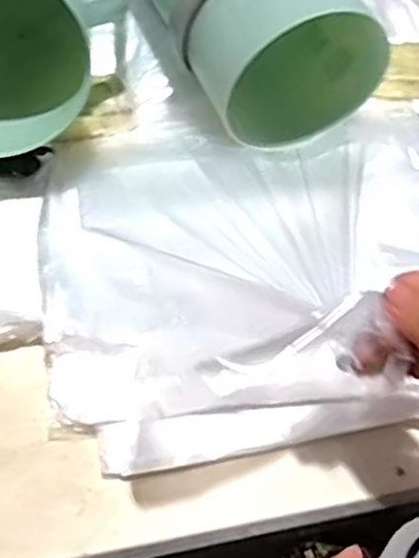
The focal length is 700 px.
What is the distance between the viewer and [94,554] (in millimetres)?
475

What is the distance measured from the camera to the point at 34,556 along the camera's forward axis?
473 mm

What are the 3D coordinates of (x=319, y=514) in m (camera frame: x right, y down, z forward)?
(0.077, 0.165, 0.494)

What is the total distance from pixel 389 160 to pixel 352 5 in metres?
0.142

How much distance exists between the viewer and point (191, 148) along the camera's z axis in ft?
2.013

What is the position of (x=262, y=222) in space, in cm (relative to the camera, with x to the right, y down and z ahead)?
(3.9, -4.2, 51.2)

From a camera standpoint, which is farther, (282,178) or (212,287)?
(282,178)

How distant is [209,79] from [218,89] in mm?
14

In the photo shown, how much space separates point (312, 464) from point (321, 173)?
9.36 inches

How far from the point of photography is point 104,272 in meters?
0.538

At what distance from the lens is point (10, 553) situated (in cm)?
47.4

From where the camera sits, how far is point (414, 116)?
0.719 meters

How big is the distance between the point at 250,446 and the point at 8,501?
17.3 centimetres

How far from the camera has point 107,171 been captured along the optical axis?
23.78 inches

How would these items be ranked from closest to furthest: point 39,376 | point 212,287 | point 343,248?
point 212,287 < point 343,248 < point 39,376

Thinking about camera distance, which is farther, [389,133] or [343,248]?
[389,133]

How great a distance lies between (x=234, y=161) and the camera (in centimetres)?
59.6

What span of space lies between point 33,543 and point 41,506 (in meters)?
0.026

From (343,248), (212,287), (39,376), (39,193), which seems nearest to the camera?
(212,287)

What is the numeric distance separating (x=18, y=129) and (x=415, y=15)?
1.625 ft

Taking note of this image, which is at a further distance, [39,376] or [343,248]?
[39,376]

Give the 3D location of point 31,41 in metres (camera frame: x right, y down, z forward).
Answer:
(-0.182, -0.244, 0.718)

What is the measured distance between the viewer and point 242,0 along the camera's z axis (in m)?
0.610
